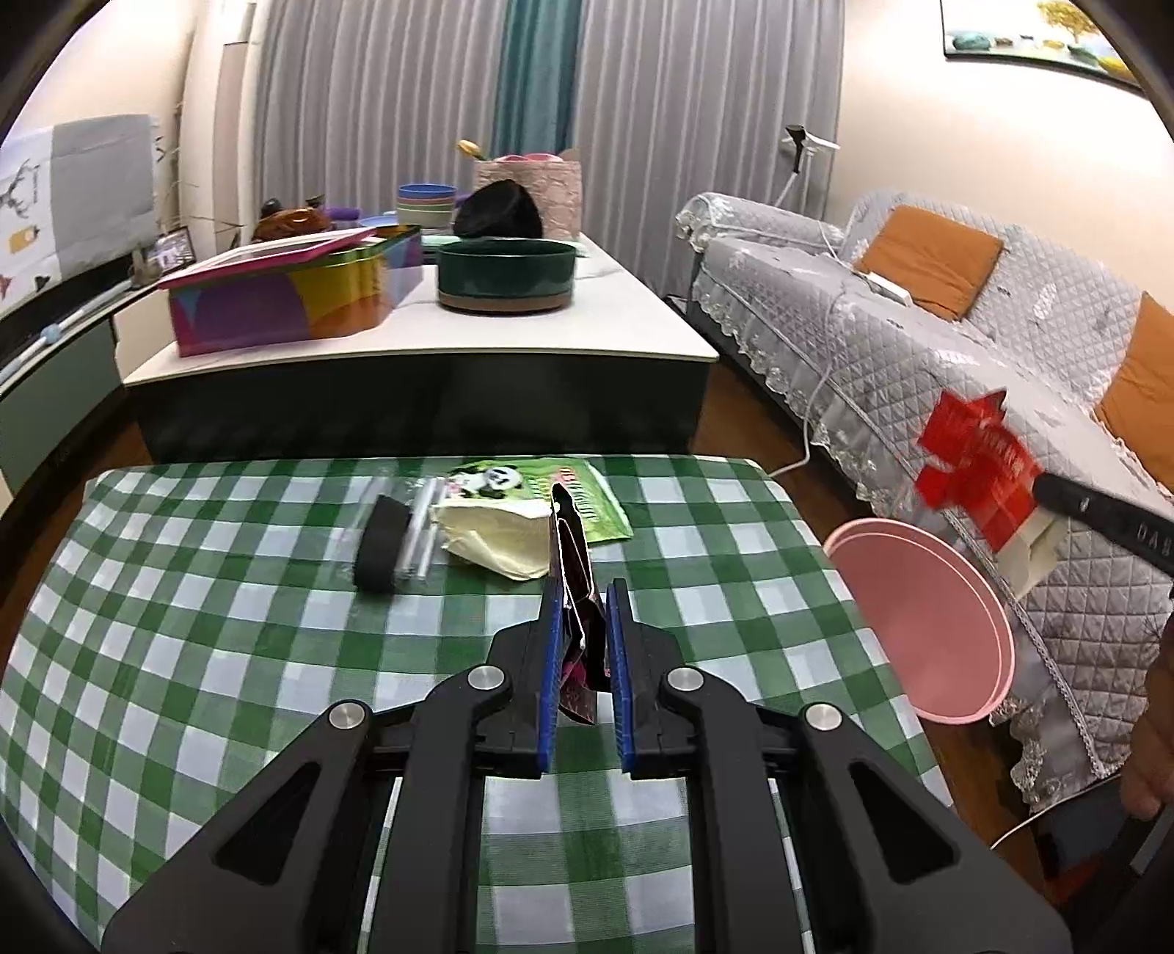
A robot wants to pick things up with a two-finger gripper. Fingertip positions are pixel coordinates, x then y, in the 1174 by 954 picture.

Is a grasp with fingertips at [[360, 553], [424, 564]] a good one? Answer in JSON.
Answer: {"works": true}

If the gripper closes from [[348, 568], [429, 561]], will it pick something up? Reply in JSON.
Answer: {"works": true}

